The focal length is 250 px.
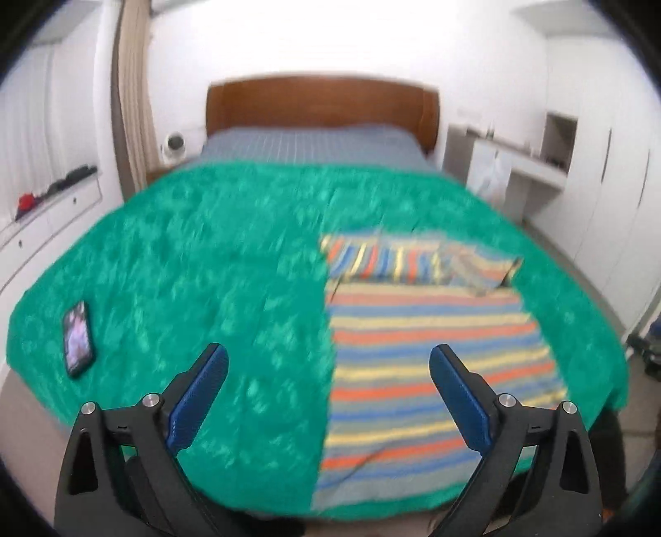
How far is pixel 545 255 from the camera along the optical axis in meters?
0.555

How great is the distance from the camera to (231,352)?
293mm

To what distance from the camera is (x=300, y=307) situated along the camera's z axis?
36.7 centimetres

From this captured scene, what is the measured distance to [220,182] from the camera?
34.69 inches

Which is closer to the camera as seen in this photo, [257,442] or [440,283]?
[257,442]

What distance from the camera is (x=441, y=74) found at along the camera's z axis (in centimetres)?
146.2

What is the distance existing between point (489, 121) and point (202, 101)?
8.259 ft

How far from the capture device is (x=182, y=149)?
1723 mm

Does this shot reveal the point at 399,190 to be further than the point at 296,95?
No

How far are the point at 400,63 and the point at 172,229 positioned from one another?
6.673ft

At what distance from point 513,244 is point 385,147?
1130 mm

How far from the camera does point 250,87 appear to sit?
1485 mm

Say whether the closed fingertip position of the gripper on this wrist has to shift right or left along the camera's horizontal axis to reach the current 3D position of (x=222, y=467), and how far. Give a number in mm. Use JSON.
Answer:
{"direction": "left", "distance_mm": 103}

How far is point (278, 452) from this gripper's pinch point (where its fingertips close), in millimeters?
165

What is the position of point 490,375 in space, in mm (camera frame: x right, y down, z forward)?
(217, 137, 269)

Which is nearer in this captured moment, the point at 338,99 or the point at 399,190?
the point at 399,190

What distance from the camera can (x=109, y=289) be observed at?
351 millimetres

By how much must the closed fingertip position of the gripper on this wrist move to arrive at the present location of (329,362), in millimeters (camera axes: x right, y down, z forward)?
(2, 72, 161)

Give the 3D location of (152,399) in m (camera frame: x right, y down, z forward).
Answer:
(-0.059, 0.042, 0.062)

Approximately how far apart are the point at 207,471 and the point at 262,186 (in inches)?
33.05

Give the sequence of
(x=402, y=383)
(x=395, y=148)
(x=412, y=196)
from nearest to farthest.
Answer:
(x=402, y=383), (x=412, y=196), (x=395, y=148)

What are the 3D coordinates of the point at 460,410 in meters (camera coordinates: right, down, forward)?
(0.049, 0.051, 0.074)

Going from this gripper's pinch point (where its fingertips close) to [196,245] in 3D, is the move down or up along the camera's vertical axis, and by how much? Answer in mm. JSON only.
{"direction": "up", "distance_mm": 93}

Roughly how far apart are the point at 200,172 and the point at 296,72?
1205 millimetres

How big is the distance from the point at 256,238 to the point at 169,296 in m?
0.226

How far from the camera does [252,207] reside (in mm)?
674

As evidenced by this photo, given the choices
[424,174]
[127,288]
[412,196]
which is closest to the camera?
[127,288]
